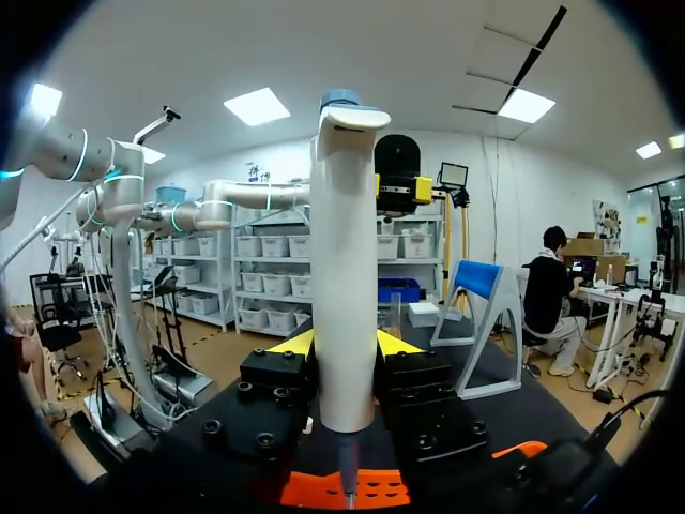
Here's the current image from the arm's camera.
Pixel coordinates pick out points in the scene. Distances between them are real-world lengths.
How distant is the spot at pixel x=447, y=226 from the spot at pixel x=246, y=67? Reply in plain English.
It's about 2.36 metres.
Of the two, the spot at pixel x=224, y=248 and the spot at pixel x=333, y=86, which one is farther back? Reply in plain English.
It's the spot at pixel x=224, y=248.
How far does the camera sit from the spot at pixel x=253, y=138? Reply in plain English.
It's 2.79 metres away.
Let me check the distance from the spot at pixel x=224, y=248 to the spot at pixel x=232, y=178. Reply in plain English.
Just about 1.15 metres.
The spot at pixel x=532, y=232 is how far from the camera? Reply in plain English.
Maybe 2.32 metres.
